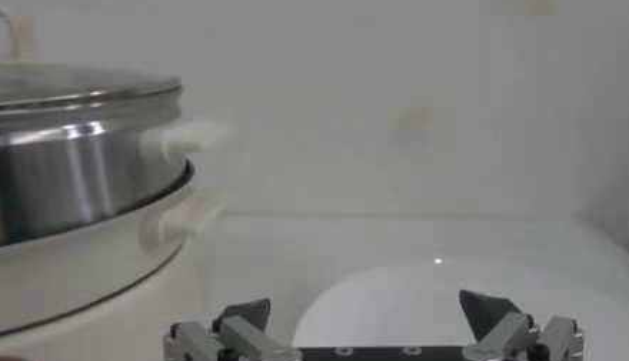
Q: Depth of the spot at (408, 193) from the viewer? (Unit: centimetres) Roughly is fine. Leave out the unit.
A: 70
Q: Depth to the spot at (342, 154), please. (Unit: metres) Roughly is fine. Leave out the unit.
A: 0.69
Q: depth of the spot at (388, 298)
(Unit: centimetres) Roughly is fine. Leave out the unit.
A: 47
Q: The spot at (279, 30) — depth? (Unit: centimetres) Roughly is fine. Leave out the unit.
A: 65
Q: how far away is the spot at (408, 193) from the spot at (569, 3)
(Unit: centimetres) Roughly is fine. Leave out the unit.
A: 34
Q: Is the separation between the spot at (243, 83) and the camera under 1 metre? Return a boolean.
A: True
